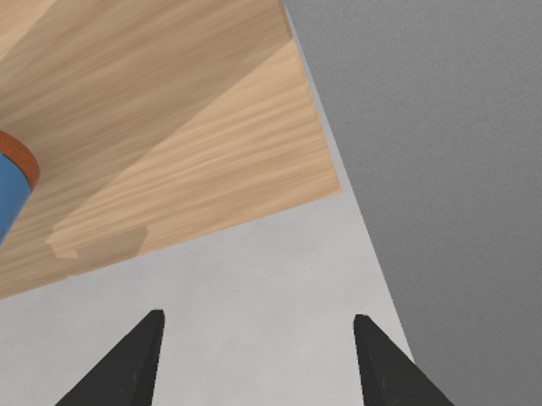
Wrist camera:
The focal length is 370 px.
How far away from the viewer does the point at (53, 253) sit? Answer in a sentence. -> The camera is separated from the point at (53, 253) by 266 mm.
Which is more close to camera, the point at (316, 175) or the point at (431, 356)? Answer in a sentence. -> Measured from the camera, the closer of the point at (316, 175) and the point at (431, 356) is the point at (316, 175).
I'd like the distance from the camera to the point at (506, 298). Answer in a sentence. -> From the lens, the point at (506, 298) is about 1721 mm away.
